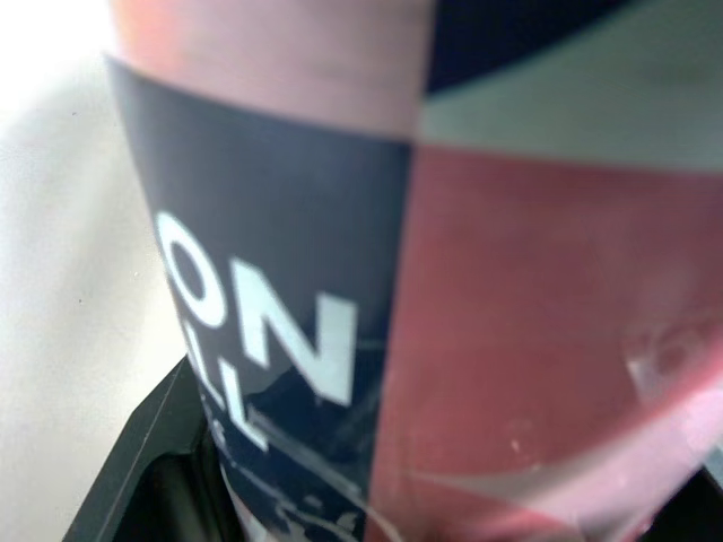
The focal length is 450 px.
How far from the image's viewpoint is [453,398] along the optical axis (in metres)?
0.05

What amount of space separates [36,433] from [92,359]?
0.069ft

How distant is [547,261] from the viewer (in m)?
0.04

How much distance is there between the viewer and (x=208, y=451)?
0.207ft

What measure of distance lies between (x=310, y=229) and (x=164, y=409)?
0.04 meters

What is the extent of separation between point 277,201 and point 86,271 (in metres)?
0.12

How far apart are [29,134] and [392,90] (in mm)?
170

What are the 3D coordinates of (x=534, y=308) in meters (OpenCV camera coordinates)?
(0.018, 0.004, 0.045)

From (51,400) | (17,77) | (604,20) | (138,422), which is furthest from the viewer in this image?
(17,77)

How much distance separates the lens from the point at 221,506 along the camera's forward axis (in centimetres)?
6.7

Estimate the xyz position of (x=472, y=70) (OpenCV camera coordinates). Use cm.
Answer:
(1.0, -1.9, 4.1)

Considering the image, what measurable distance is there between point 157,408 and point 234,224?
1.55 inches

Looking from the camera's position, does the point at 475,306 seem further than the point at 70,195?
No

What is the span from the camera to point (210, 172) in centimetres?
4.6

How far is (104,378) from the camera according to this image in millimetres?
118

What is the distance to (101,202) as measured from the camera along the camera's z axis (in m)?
0.14

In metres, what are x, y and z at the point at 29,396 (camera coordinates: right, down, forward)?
(-0.088, 0.033, 0.115)

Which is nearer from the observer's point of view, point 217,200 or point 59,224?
point 217,200

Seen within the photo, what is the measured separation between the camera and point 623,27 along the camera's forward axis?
4.1cm

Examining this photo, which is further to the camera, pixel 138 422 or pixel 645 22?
pixel 138 422

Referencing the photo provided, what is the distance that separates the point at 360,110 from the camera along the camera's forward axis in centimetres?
4.1

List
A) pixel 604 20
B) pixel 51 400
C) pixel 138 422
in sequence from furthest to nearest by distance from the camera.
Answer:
pixel 51 400 → pixel 138 422 → pixel 604 20
